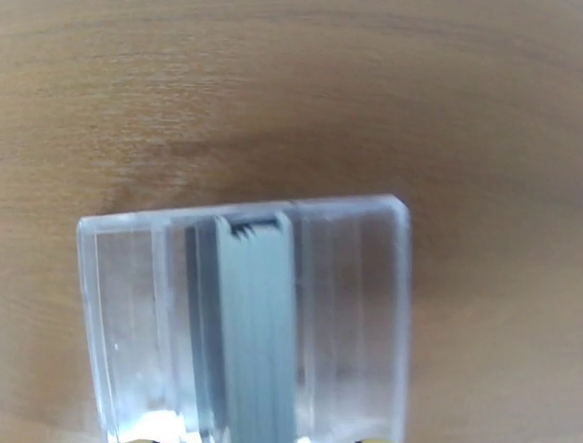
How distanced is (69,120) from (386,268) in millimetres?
156

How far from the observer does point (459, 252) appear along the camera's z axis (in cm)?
17.0

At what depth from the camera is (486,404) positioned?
0.169 metres

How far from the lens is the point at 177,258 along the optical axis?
6.51 inches

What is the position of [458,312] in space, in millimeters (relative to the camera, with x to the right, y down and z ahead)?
(75, 40, 169)

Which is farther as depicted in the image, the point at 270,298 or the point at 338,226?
the point at 338,226

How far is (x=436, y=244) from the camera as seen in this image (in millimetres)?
170

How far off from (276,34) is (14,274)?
166 millimetres

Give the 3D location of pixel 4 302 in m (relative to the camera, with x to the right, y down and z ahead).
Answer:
(-0.140, 0.038, 0.161)

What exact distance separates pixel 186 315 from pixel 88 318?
46 millimetres

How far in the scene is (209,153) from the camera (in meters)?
0.167

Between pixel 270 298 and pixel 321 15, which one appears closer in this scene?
pixel 270 298

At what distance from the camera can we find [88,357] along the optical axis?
0.162 meters

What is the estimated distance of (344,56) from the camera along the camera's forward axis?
17.1 cm

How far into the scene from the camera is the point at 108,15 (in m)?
0.167

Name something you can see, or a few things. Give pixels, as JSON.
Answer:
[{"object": "clear box", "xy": [121, 330]}]

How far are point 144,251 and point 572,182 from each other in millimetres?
212
